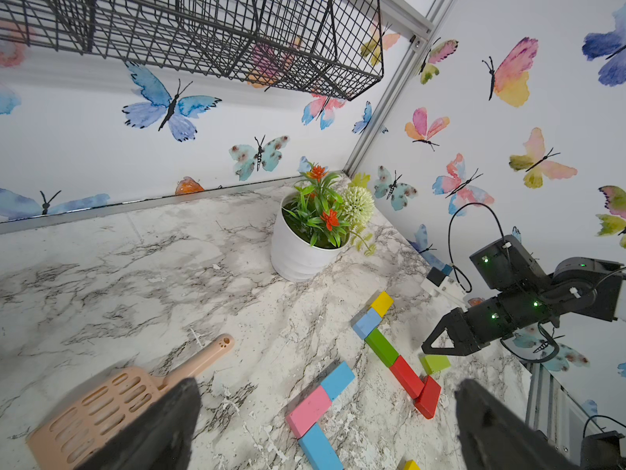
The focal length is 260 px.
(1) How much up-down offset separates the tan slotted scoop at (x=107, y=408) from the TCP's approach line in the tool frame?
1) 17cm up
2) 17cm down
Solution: 2) 17cm down
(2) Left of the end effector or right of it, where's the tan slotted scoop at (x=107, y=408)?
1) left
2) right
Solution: 1) left
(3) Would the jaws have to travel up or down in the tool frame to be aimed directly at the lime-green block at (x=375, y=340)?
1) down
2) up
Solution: 1) down
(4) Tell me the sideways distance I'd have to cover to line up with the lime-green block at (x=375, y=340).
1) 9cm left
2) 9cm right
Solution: 2) 9cm right
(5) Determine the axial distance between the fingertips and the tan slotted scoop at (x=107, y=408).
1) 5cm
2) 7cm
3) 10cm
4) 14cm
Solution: 3) 10cm
